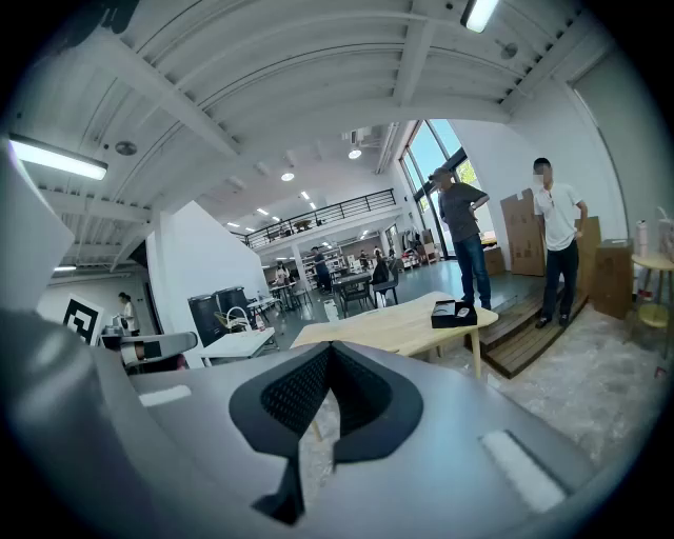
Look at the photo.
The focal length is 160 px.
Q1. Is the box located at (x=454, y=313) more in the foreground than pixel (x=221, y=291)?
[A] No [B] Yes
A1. B

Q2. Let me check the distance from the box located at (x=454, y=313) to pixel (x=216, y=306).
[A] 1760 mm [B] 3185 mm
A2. B

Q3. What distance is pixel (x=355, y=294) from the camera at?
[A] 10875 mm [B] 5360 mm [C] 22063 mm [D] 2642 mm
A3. D

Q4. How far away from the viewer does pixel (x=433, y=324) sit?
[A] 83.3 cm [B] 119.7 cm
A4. A

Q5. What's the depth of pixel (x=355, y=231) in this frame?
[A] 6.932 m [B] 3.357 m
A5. A

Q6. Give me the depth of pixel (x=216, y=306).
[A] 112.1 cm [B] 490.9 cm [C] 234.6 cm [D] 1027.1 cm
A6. C

